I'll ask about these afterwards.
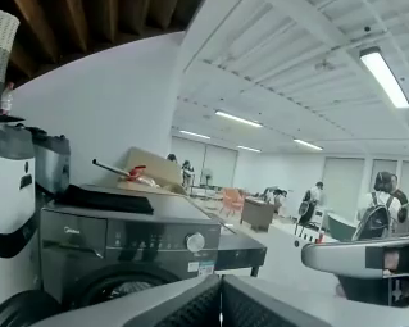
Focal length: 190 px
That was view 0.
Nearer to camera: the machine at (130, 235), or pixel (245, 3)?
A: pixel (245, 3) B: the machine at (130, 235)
B

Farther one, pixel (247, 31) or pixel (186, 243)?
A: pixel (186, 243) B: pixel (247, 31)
B

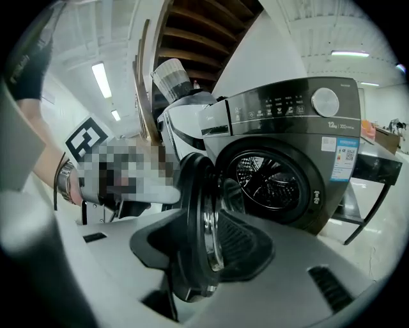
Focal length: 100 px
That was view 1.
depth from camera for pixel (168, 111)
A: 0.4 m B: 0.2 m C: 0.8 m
C

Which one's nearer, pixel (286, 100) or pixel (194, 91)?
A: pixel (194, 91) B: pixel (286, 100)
B

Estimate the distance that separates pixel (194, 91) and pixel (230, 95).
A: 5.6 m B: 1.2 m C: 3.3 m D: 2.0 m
B

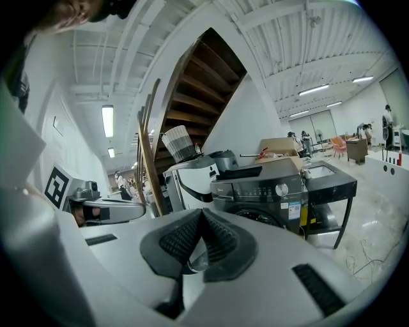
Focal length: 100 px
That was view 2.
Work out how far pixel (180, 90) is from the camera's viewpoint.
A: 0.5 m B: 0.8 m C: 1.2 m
C

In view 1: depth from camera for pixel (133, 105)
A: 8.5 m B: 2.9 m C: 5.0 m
B

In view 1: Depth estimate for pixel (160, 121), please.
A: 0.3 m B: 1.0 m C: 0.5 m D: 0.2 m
B

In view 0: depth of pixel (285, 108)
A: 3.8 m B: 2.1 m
A

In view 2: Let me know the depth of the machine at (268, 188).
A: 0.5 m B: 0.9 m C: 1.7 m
A

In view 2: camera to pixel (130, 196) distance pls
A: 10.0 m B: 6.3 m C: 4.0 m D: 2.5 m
C

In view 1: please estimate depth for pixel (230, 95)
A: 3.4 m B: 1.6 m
B

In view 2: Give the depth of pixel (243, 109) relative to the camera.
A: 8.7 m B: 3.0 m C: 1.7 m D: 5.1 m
C

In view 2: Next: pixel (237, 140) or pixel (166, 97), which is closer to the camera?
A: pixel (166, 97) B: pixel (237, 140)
A

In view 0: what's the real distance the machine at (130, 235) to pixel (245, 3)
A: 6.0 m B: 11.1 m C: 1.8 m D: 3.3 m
C

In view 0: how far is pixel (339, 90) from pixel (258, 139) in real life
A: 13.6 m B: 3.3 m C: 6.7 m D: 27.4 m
B

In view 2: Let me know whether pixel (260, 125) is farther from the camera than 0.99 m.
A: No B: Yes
B

